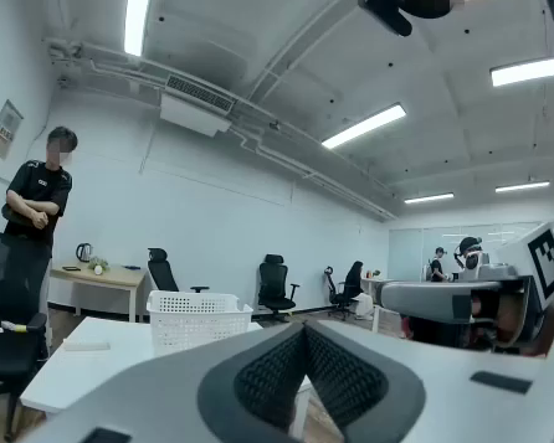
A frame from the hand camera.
Please tell me the depth of the point at (186, 205) as seen from the camera. Report lengths in feet.
roughly 9.0ft
Does the point at (216, 86) or the point at (321, 235) sit farther from the camera?
the point at (321, 235)
Could you figure out which of the point at (383, 179) and the point at (470, 312) is farther away?
the point at (383, 179)
Quick sanity check: the point at (376, 233) more than 10ft out from the camera?
yes
Where along the depth axis is the point at (338, 204), counting from the camera in feet?
roughly 14.8ft
What's the straight distance from the point at (216, 86) over to the point at (376, 233) in feet?
roughly 18.1ft
